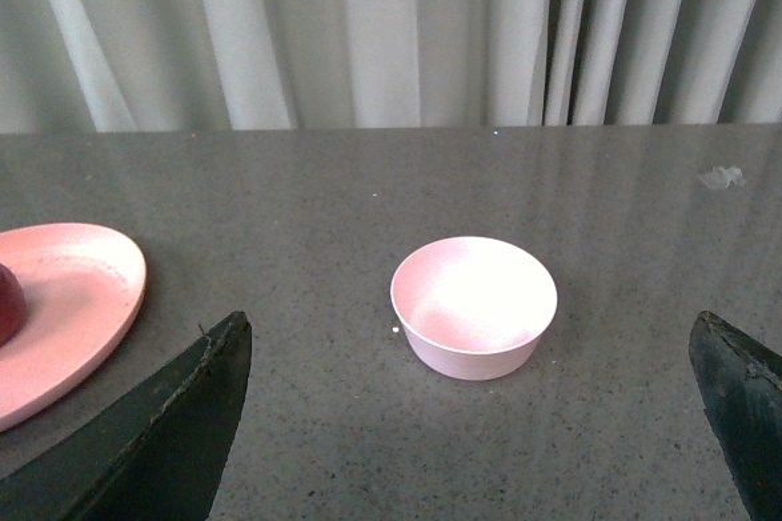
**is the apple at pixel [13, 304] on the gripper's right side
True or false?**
False.

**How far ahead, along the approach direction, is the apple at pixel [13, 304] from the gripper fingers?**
Close to 23.5 cm.

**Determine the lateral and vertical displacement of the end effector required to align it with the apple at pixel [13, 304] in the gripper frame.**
It's 32.6 cm to the left and 19.7 cm down.

